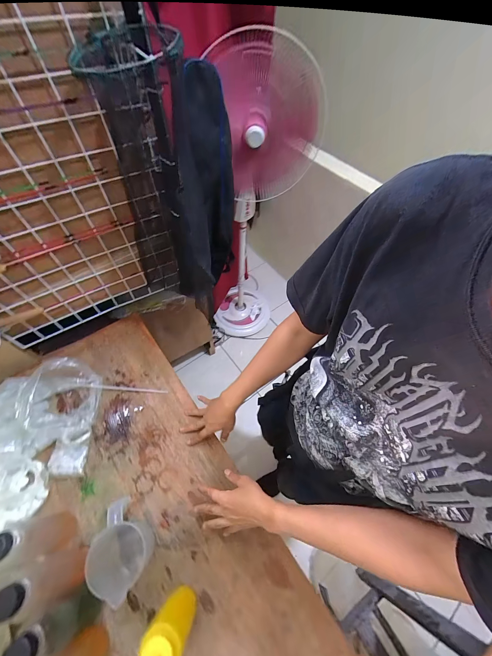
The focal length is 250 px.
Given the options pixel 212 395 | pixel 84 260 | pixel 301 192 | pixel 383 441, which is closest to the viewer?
pixel 383 441

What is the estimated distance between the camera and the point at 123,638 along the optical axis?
0.477 m

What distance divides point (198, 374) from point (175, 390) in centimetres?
82.1

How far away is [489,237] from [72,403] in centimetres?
87.9

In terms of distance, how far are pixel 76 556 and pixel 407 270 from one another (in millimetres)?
755

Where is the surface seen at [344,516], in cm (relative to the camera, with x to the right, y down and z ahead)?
(15.4, 29.3, 39.0)

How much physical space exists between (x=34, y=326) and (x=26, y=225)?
31.8cm

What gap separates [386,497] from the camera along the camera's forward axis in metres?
0.336

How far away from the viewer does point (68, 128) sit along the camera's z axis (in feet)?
1.583

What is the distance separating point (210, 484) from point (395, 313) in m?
0.570

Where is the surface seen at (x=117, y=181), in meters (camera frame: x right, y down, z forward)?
(-0.298, -0.338, 0.578)

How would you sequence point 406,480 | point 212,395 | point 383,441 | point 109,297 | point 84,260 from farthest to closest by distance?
1. point 212,395
2. point 109,297
3. point 84,260
4. point 383,441
5. point 406,480

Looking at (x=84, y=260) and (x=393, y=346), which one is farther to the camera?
(x=84, y=260)

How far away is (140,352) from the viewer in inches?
30.14

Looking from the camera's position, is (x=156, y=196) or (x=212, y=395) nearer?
(x=156, y=196)

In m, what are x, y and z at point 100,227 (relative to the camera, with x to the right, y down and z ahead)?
(-0.368, -0.254, 0.631)

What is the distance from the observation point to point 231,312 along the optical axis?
167.9 cm

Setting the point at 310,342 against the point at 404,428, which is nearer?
the point at 404,428

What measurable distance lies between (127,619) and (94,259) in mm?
803

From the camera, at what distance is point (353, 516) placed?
1.260ft

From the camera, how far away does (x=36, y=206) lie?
1.759 ft

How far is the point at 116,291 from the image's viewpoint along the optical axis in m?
0.808

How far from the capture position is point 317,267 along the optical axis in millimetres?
374
